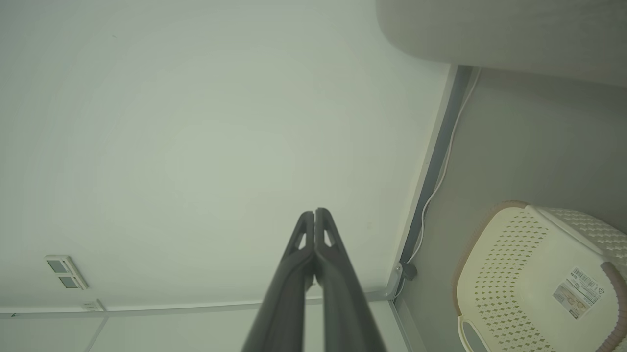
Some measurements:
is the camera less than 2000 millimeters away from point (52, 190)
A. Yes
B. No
A
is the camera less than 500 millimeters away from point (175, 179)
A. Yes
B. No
B
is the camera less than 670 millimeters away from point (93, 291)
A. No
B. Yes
A
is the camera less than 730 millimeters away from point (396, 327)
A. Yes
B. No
B
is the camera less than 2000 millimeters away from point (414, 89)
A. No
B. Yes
B
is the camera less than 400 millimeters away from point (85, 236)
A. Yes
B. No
B
